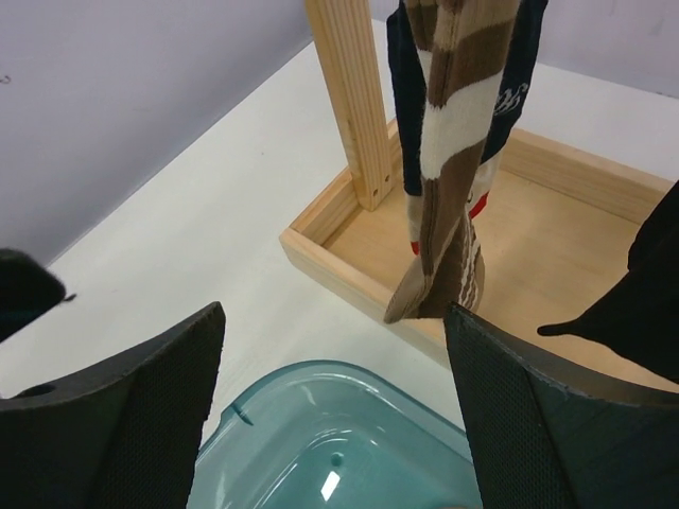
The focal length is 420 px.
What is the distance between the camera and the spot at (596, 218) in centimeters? 39.9
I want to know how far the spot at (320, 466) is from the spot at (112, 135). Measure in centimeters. 49.5
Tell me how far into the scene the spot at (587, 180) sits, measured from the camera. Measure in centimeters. 39.1
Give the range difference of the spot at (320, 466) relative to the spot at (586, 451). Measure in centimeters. 26.5
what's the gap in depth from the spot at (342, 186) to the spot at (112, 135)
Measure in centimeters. 14.1
